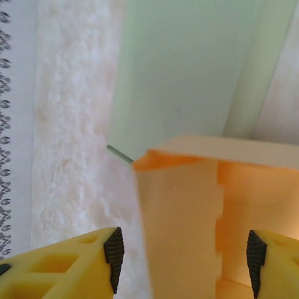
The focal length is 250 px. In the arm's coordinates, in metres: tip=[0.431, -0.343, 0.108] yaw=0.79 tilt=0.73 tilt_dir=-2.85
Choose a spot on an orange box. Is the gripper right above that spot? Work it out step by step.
Orange box: at (287, 205)
Going straight down, the gripper lands at: (264, 192)
Offset right in the picture ≈ 0.015 m
Offset up in the picture ≈ -0.006 m
Picture right, in the arm's axes = (cos(yaw), sin(yaw)) = (cos(0.79), sin(0.79)) = (0.704, 0.710)
Picture up, in the arm's axes = (-sin(yaw), cos(yaw)) = (-0.710, 0.704)
Move = offset right · picture right + offset up · picture up = 0.015 · (0.704, 0.710) + (-0.006) · (-0.710, 0.704) = (0.015, 0.006) m
Target = tip + move = (0.431, -0.343) + (0.015, 0.006) = (0.446, -0.337) m
Distance to move = √(0.015² + 0.006²) = 0.016 m
Lined up (within 0.02 m)? 0.016 < 0.02, so yes
